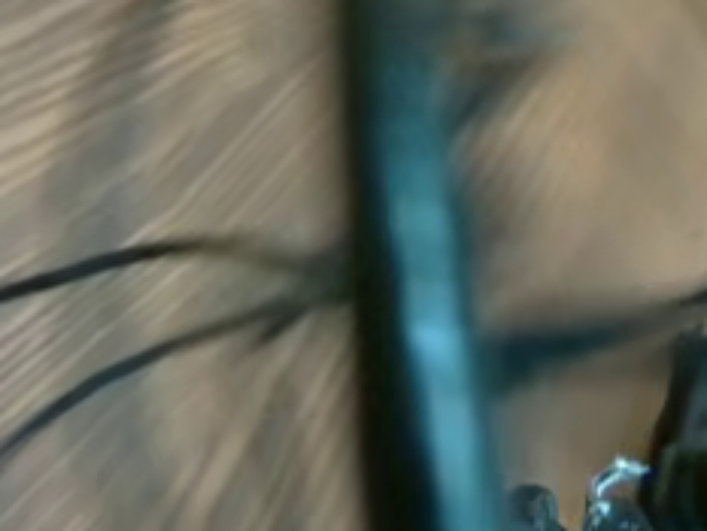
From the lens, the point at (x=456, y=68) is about 23.8 inches away.
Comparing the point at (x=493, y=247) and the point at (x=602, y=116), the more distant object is the point at (x=602, y=116).
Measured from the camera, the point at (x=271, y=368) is 16.6 inches away.
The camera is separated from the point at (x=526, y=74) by 25.8 inches.
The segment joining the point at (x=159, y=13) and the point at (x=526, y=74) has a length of 10.9 inches.
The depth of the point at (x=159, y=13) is 18.4 inches.
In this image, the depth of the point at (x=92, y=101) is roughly 16.7 inches.
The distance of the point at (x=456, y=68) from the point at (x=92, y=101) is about 9.8 inches.
